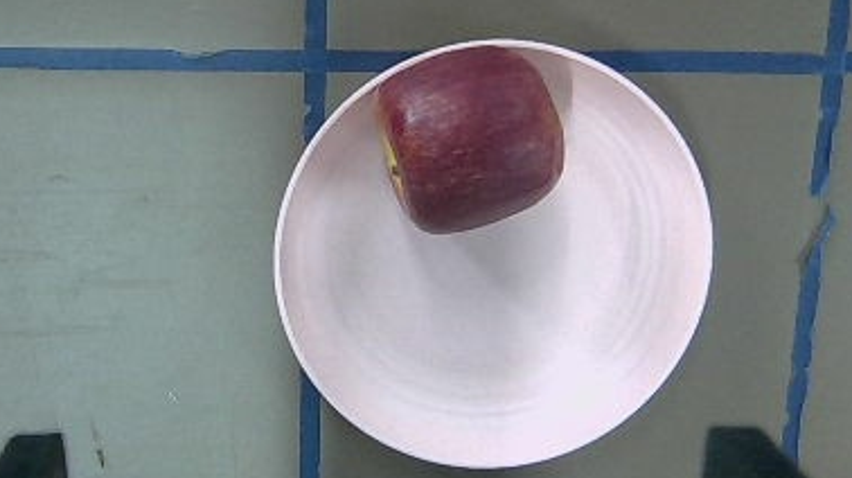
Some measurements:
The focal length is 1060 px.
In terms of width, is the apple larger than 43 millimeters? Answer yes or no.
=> yes
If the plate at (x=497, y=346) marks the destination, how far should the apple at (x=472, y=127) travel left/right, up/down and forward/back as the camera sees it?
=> right 27 millimeters, down 98 millimeters, forward 98 millimeters
